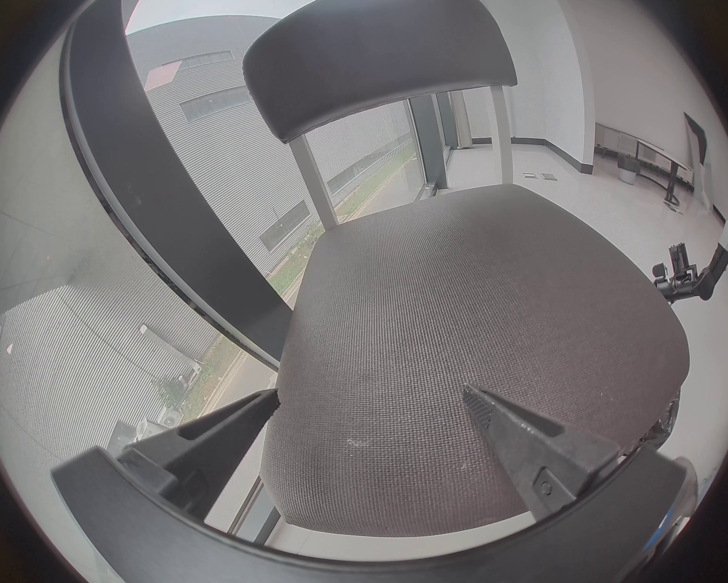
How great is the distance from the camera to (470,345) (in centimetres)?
11.9

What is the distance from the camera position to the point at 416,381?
115 mm

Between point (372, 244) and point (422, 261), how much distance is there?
7.8 cm

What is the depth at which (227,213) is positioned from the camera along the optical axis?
1.016 ft

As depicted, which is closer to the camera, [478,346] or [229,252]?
[478,346]

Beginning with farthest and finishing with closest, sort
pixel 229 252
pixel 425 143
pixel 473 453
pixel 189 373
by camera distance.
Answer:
1. pixel 425 143
2. pixel 189 373
3. pixel 229 252
4. pixel 473 453

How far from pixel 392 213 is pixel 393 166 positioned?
0.799 m

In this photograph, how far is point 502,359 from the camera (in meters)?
0.105

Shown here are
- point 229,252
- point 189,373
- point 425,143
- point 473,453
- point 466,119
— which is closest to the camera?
point 473,453

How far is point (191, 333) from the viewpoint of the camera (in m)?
0.271

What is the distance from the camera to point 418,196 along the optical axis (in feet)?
3.914

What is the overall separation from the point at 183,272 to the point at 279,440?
0.159m

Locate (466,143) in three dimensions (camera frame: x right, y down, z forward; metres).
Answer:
(1.323, -1.896, 2.005)

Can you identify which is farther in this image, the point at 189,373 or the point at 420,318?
the point at 189,373

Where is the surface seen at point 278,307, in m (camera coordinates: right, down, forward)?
(-0.106, 0.020, 0.235)

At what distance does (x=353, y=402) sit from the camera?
11.9 centimetres

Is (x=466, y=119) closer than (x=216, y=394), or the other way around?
(x=216, y=394)

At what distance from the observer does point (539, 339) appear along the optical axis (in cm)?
10.3

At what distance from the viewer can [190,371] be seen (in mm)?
270

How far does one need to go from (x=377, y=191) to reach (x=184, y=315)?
0.785m

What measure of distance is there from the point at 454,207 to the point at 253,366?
19.00 inches

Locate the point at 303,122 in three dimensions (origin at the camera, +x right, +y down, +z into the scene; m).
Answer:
(-0.087, -0.244, 0.225)

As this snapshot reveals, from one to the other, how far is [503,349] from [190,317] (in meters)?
0.413
